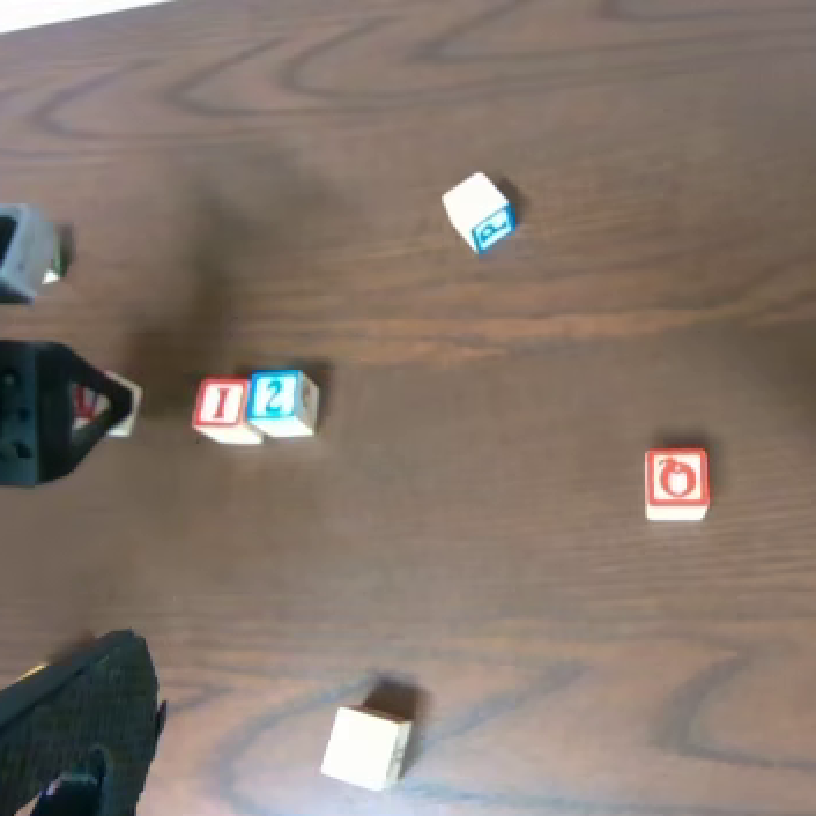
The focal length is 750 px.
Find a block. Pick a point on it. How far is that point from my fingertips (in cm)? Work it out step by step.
Where the fingertips would meet: pixel (507, 688), depth ≈ 9.5 cm
Block: pixel (368, 736), depth ≈ 35.6 cm
Forward = object depth - fingertip depth = 35.6 - 9.5 = 26.1 cm
Right of the fingertips ≈ -6.7 cm
Down from the fingertips ≈ 11.9 cm
Distance = √(forward² + right² + down²) = √(26.1² + (-6.7)² + 11.9²) = 29.5 cm
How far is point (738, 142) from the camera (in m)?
0.471
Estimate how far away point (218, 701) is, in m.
0.403
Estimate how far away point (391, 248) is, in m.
0.486
